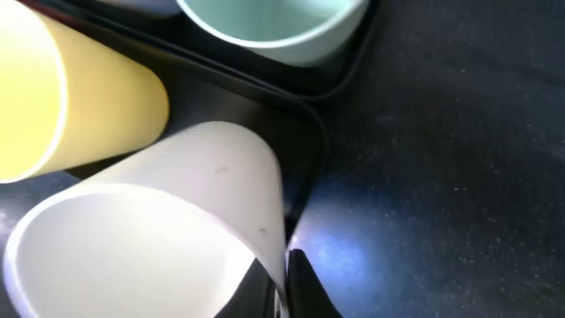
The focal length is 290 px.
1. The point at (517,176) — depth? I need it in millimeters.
Roughly 152 mm.
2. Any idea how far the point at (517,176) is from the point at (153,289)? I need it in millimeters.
About 185 mm.
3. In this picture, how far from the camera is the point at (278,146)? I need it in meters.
Its depth is about 0.176 m.
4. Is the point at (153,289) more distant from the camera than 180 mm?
No.
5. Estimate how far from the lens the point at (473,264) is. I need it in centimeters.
It's roughly 16.2 cm from the lens.
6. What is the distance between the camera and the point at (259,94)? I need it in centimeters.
I'd estimate 17.3 cm.
